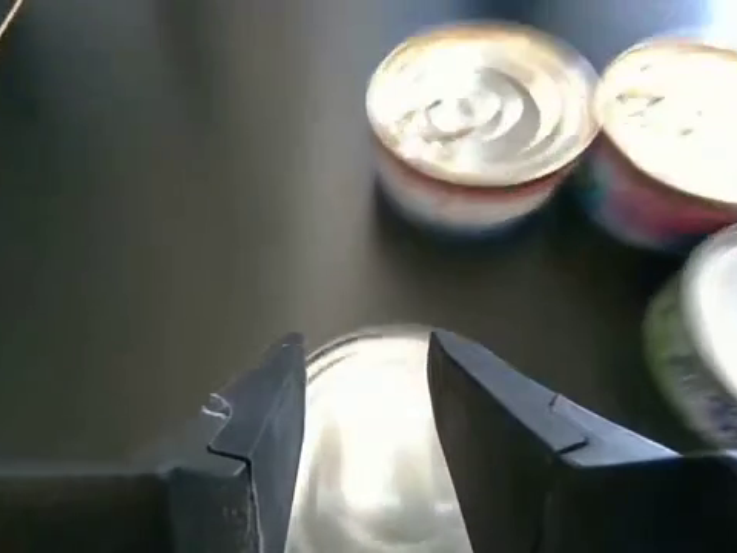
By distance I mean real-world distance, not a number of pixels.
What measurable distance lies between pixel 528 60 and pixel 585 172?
0.169 ft

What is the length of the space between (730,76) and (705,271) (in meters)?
0.088

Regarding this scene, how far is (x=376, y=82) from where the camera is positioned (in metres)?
0.206

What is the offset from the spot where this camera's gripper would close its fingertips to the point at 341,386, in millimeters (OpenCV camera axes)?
(-12, 22, 74)

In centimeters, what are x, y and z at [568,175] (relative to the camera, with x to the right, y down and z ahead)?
(8.9, -4.5, 23.0)

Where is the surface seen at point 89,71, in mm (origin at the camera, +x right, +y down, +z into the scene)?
(-155, -114, 265)

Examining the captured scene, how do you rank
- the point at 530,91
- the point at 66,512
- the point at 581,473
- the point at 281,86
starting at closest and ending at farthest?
the point at 66,512
the point at 581,473
the point at 530,91
the point at 281,86

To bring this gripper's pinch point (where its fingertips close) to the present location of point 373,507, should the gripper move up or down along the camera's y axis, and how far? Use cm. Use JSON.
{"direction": "down", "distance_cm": 5.7}

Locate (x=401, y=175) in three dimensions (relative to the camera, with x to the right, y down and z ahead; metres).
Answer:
(0.013, -0.040, 0.199)

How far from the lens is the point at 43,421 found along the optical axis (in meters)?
0.176

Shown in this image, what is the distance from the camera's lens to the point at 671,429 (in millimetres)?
182

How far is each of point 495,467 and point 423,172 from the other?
127mm

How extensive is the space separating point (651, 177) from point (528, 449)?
0.495ft

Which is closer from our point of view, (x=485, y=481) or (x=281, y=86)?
(x=485, y=481)

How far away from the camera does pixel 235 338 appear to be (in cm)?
19.3

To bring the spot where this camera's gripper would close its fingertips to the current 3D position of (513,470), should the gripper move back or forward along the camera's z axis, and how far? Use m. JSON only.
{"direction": "back", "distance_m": 0.039}

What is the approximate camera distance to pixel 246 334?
194 mm

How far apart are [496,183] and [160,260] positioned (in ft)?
0.458

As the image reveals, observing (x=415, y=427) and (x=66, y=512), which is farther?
(x=415, y=427)

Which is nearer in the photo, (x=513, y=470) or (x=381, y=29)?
(x=513, y=470)

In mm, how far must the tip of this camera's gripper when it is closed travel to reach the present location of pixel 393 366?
81

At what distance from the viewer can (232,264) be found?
0.208 meters

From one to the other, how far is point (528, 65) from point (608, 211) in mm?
68

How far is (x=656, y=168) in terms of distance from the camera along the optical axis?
7.19 inches

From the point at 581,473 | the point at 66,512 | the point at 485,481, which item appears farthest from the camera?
the point at 485,481

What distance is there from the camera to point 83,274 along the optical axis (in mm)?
204

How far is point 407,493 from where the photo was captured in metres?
0.166
